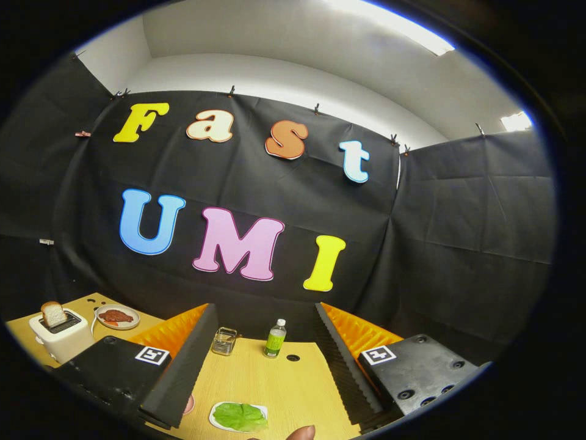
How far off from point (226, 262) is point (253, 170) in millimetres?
476

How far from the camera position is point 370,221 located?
0.987 m

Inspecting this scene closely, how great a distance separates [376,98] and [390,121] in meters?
0.403

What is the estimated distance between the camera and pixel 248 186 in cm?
84.3

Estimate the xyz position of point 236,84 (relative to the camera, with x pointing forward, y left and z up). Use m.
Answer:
(1.023, 0.344, 1.069)

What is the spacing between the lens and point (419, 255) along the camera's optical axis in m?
0.803

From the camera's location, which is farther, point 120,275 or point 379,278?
point 379,278

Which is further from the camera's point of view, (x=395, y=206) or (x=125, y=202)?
(x=395, y=206)

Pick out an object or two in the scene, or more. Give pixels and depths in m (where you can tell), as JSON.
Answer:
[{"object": "green bottle", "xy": [274, 338], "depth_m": 0.587}, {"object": "tabletop", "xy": [295, 379]}, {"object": "white toaster", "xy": [59, 335]}, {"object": "leafy greens", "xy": [238, 415]}, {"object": "small clear glass container", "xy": [224, 341]}, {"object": "small white tray", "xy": [213, 421]}]

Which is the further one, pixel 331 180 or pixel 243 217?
pixel 331 180

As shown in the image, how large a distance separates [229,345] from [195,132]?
1082 millimetres

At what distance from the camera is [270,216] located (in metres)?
0.856

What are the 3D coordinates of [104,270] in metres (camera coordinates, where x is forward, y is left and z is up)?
(0.615, 0.912, -0.275)

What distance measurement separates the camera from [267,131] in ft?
2.955

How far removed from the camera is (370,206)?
998 millimetres

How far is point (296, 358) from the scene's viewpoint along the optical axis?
0.616m

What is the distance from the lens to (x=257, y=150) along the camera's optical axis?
34.40 inches

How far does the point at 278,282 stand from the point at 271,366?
42.1cm
